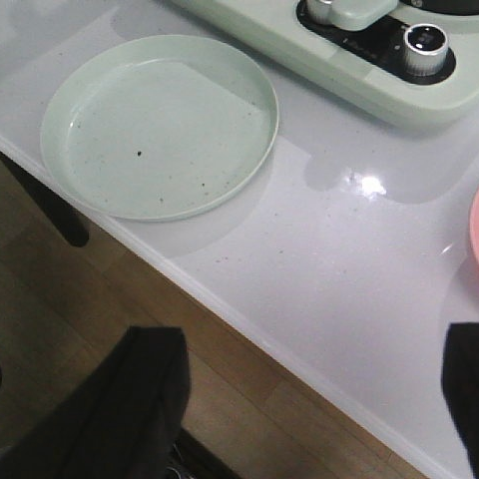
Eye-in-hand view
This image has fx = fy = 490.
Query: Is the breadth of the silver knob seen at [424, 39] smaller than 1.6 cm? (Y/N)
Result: N.
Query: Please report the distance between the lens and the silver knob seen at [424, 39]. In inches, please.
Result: I'd say 13.5 in.
